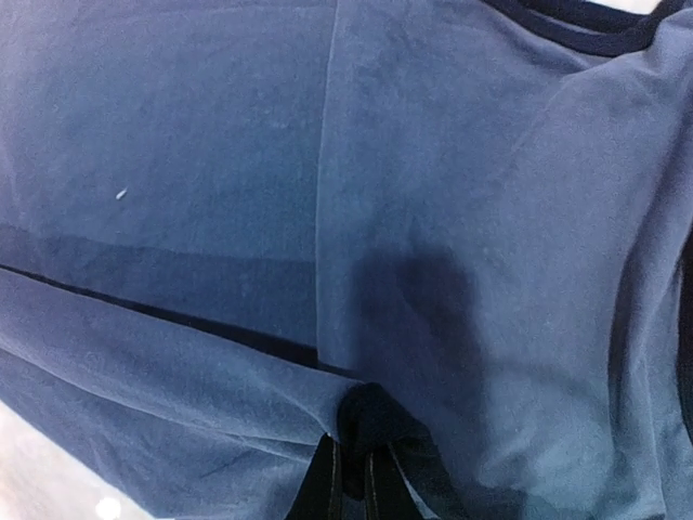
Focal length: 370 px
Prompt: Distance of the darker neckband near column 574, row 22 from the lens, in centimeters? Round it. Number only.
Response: 12

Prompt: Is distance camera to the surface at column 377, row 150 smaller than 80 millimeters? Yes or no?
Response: No

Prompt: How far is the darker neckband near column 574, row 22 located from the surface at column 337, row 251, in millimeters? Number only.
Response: 151

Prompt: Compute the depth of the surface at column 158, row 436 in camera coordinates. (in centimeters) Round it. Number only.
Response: 14

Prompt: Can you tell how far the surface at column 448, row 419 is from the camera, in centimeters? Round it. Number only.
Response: 13

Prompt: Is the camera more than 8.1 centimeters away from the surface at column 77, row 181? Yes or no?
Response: Yes

